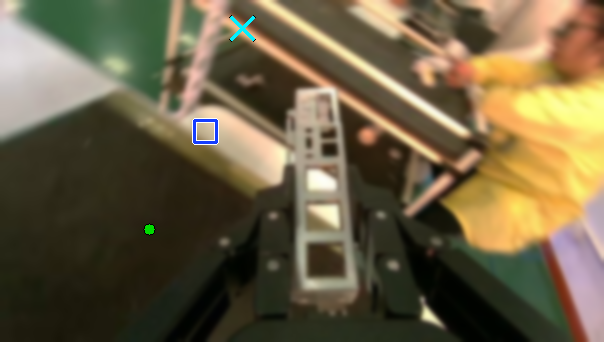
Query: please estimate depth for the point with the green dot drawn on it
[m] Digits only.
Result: 0.398
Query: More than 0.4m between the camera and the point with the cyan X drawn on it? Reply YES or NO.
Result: YES
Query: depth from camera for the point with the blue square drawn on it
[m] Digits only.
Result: 0.549
